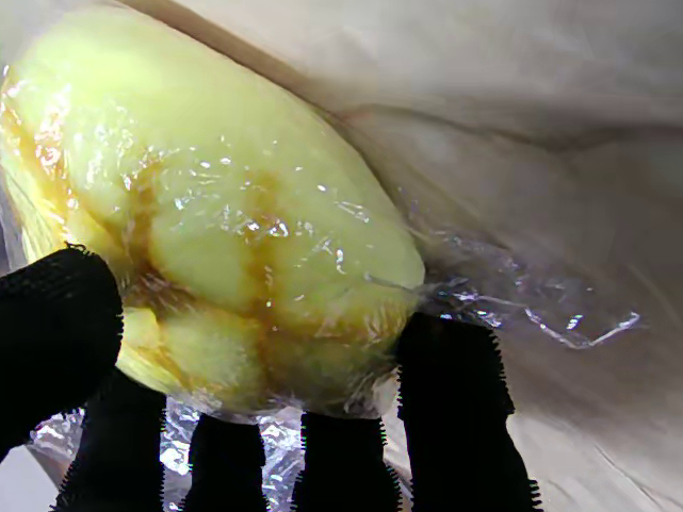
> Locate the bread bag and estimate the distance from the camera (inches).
[209, 210], 4 inches
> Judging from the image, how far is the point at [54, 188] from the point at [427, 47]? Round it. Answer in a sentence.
A string stretched from the point at [54, 188] to the point at [427, 47] would measure 3 inches.
